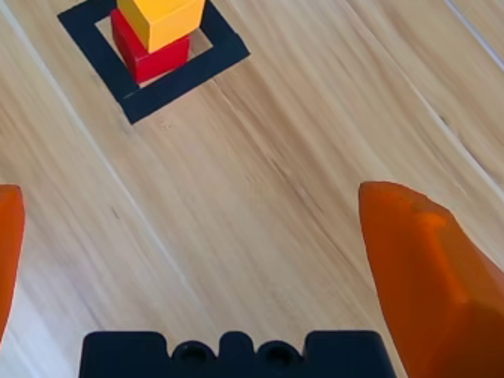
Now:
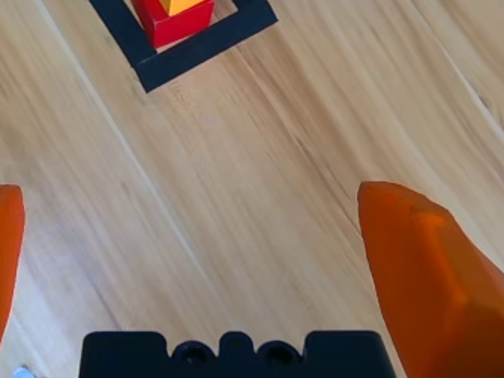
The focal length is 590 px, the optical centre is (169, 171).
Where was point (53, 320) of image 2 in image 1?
[51, 340]
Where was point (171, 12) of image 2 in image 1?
[150, 50]
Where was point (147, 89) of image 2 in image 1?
[132, 121]
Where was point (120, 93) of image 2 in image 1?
[107, 126]
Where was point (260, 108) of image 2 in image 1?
[237, 135]
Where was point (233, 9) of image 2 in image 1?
[208, 45]
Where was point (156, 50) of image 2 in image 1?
[139, 85]
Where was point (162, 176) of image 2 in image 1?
[149, 200]
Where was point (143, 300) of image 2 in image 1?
[135, 318]
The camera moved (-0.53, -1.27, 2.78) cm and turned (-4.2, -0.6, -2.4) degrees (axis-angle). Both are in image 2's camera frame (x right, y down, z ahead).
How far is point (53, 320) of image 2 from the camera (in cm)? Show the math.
In image 1: (51, 340)
Lens distortion: small
Corrected for the turn = (51, 340) rotated by (4.2, 0.6, 2.4) degrees = (53, 289)
Shift in y = 289 - 320 = -31 px
Pixels from centre = 289 - 171 = 118 px
Depth = (focal length * move down - pixels from centre * move ahead) / shift = (590 * (-1.27) - 118 * 2.78) / (-31) = (-749.3 - 328.04) / (-31) = -1077.34 / (-31) = 34.8 cm
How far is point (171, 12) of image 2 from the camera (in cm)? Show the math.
In image 1: (150, 50)
Lens distortion: small
Corrected for the turn = (150, 50) rotated by (4.2, 0.6, 2.4) degrees = (162, 4)
Shift in x = 162 - 171 = -9 px, too small to triangulate
Depth by eye ~ 33.9 cm
